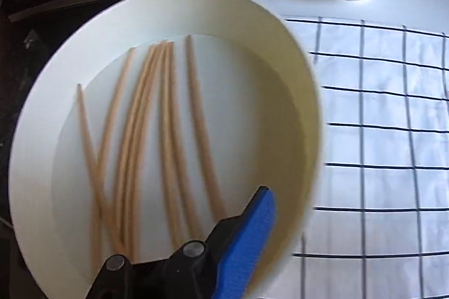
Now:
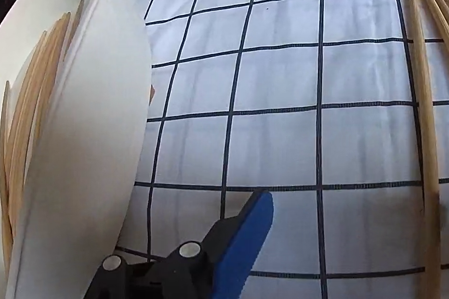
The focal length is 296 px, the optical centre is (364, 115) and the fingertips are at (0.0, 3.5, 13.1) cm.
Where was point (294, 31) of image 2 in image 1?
[393, 118]
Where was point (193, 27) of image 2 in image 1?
[319, 98]
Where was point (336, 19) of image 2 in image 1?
[416, 114]
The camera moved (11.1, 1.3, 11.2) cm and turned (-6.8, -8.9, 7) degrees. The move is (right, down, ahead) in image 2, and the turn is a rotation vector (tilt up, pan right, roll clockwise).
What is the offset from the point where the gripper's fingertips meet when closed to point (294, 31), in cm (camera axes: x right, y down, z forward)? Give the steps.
Match in image 1: (393, 118)
Lens distortion: small
With the camera's turn undone = (393, 118) rotated by (6.8, 8.9, -7) degrees = (439, 76)
Shift in x = 439 − 294 = 145 px
Pixels from centre = 439 − 364 = 75 px
Depth = (focal length × move right − pixels from centre × move ahead) ÷ shift = (296 × 11.1 − 75 × 11.2) ÷ 145 = (3285.6 − 840) ÷ 145 = 2445.6 ÷ 145 = 16.9 cm
Right of the camera ≈ -4.2 cm
Down from the camera ≈ -5.1 cm
Offset = (right, down, depth) − fingertips = (-4.2, -5.1, 16.9) − (0.0, 3.5, 13.1) = (-4.2, -8.6, 3.8) cm
Between the fingers? no
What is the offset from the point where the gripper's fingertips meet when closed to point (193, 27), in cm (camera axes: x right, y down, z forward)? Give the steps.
Match in image 1: (319, 98)
Lens distortion: too large to triangulate
Depth by eye ≈ 16.8 cm
Right of the camera ≈ -11.4 cm
Down from the camera ≈ -5.9 cm
Offset = (right, down, depth) − fingertips = (-11.4, -5.9, 16.8) − (0.0, 3.5, 13.1) = (-11.4, -9.4, 3.7) cm
Between the fingers? no
